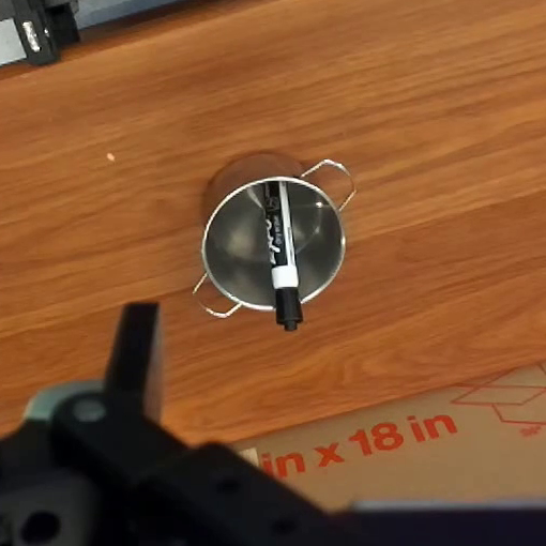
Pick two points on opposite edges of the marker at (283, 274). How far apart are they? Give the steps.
Real span ≈ 10.4 cm
Endpoints: (273, 181), (290, 329)
Span in pixels = √((290 − 273)² + (329 − 181)²) = 149 px
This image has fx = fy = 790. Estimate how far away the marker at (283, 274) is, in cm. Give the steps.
Distance from the camera = focal length × real span / span in pixels = 790 × 10.4 / 149 = 55.1 cm
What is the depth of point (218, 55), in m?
0.541
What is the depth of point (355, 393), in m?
0.660
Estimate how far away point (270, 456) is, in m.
0.649
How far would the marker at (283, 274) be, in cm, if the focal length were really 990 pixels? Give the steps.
Distance from the camera = focal length × real span / span in pixels = 990 × 10.4 / 149 = 69.1 cm
